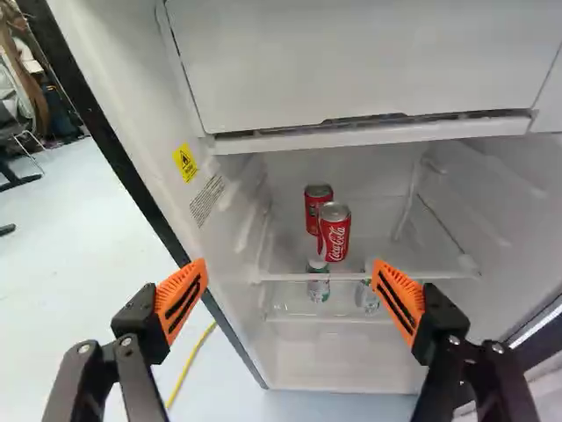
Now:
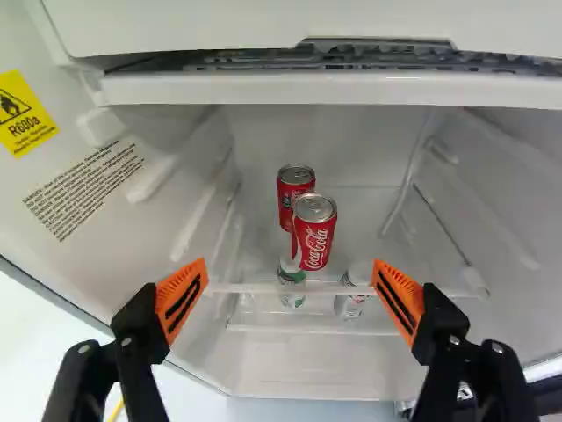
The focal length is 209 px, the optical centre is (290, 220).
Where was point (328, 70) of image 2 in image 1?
[340, 128]
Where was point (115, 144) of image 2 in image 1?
[215, 176]
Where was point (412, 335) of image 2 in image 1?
on the gripper
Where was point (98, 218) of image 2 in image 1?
[210, 218]
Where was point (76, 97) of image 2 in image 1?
[203, 152]
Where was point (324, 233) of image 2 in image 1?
[342, 230]
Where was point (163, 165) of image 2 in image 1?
[234, 188]
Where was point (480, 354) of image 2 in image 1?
on the gripper
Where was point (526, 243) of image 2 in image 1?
[499, 228]
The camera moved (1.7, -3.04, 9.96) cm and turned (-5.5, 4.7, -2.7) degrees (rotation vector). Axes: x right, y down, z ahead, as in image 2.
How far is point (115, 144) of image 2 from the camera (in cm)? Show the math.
In image 1: (215, 176)
Lens distortion: small
With the camera's turn undone = (215, 176) rotated by (5.5, -4.7, 2.7) degrees = (195, 148)
Parallax in x = 195 − 115 = 80 px
Pixels from centre = 195 − 290 = -95 px
Depth = (focal length × move right − pixels from centre × move ahead) / parallax = (209 × 1.7 − (-95) × 9.96) / 80 = (355.3 − (-946.2)) / 80 = 1301.5 / 80 = 16.3 cm
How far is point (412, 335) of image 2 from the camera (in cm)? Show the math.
In image 1: it moves with the camera, so can't triangulate
Depth by eye ≈ 12.4 cm
